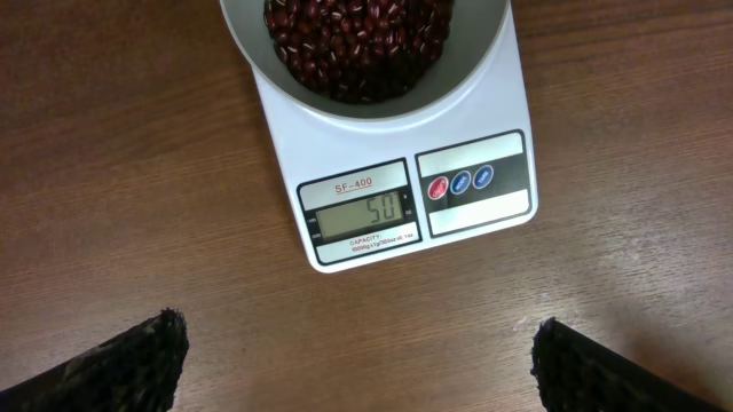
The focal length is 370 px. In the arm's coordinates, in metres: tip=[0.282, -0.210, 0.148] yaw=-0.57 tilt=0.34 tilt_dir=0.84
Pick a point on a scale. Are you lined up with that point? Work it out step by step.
Scale: pixel (410, 183)
Spot straight below the gripper: (353, 233)
Error right in the image ≈ 0.034 m
Error up in the image ≈ 0.032 m
Image right, in the arm's axes = (cos(yaw), sin(yaw)) = (cos(-0.57), sin(-0.57)) = (0.842, -0.540)
Image up, in the arm's axes = (-sin(yaw), cos(yaw)) = (0.540, 0.842)
Move = error right · image right + error up · image up = 0.034 · (0.842, -0.540) + 0.032 · (0.540, 0.842) = (0.046, 0.009) m
Target = tip + move = (0.282, -0.210) + (0.046, 0.009) = (0.328, -0.201) m
Length of the move = √(0.046² + 0.009²) = 0.047 m
Lined up (within 0.02 m)? 0.047 ≥ 0.02, so no
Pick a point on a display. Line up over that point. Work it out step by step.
Display: pixel (375, 211)
Spot straight below the gripper: (353, 233)
Error right in the image ≈ 0.013 m
Error up in the image ≈ 0.014 m
Image right, in the arm's axes = (cos(yaw), sin(yaw)) = (cos(-0.57), sin(-0.57)) = (0.842, -0.540)
Image up, in the arm's axes = (-sin(yaw), cos(yaw)) = (0.540, 0.842)
Move = error right · image right + error up · image up = 0.013 · (0.842, -0.540) + 0.014 · (0.540, 0.842) = (0.019, 0.005) m
Target = tip + move = (0.282, -0.210) + (0.019, 0.005) = (0.301, -0.205) m
Length of the move = √(0.019² + 0.005²) = 0.01965 m
Lined up before the move (within 0.02 m)? 0.01965 < 0.02, so yes
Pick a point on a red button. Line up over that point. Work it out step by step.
Red button: pixel (439, 187)
Spot straight below the gripper: (353, 233)
Error right in the image ≈ 0.052 m
Error up in the image ≈ 0.030 m
Image right, in the arm's axes = (cos(yaw), sin(yaw)) = (cos(-0.57), sin(-0.57)) = (0.842, -0.540)
Image up, in the arm's axes = (-sin(yaw), cos(yaw)) = (0.540, 0.842)
Move = error right · image right + error up · image up = 0.052 · (0.842, -0.540) + 0.030 · (0.540, 0.842) = (0.060, -0.003) m
Target = tip + move = (0.282, -0.210) + (0.060, -0.003) = (0.342, -0.213) m
Length of the move = √(0.060² + (-0.003)²) = 0.060 m
Lined up before the move (within 0.02 m)? 0.060 ≥ 0.02, so no
